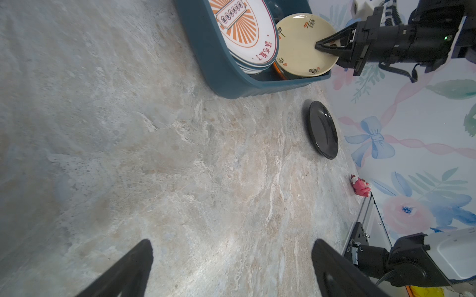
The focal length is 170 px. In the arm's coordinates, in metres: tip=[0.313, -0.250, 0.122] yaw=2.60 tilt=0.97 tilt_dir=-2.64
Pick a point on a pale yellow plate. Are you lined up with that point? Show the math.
Pale yellow plate: at (299, 43)
Where the gripper would land, going straight down: (173, 229)
Gap right in the picture ≈ 0.226 m
Gap up in the picture ≈ 0.355 m
Picture right, in the arm's axes = (cos(yaw), sin(yaw)) = (cos(2.60), sin(2.60)) = (-0.857, 0.516)
Picture up, in the arm's axes = (-sin(yaw), cos(yaw)) = (-0.516, -0.857)
Move = gap right · picture right + gap up · picture up = 0.226 · (-0.857, 0.516) + 0.355 · (-0.516, -0.857) = (-0.377, -0.188) m
Goal = tip + move = (0.313, -0.250) + (-0.377, -0.188) = (-0.064, -0.438) m
Distance to move = √((-0.377)² + (-0.188)²) = 0.421 m
Lined up (within 0.02 m)? 0.421 ≥ 0.02, so no
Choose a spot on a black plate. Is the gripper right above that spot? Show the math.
Black plate: at (322, 130)
Where the gripper would land, going straight down: (173, 229)
Gap right in the picture ≈ 0.370 m
Gap up in the picture ≈ 0.209 m
Picture right, in the arm's axes = (cos(yaw), sin(yaw)) = (cos(2.60), sin(2.60)) = (-0.857, 0.516)
Picture up, in the arm's axes = (-sin(yaw), cos(yaw)) = (-0.516, -0.857)
Move = gap right · picture right + gap up · picture up = 0.370 · (-0.857, 0.516) + 0.209 · (-0.516, -0.857) = (-0.425, 0.012) m
Goal = tip + move = (0.313, -0.250) + (-0.425, 0.012) = (-0.112, -0.238) m
Distance to move = √((-0.425)² + 0.012²) = 0.425 m
Lined up (within 0.02 m)? 0.425 ≥ 0.02, so no
